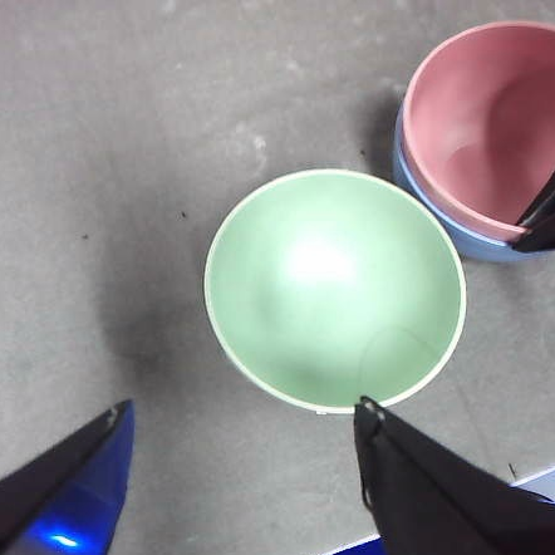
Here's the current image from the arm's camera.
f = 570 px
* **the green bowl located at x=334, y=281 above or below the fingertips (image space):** above
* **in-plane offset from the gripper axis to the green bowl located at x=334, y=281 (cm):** right 6, then down 5
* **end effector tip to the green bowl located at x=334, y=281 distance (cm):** 27
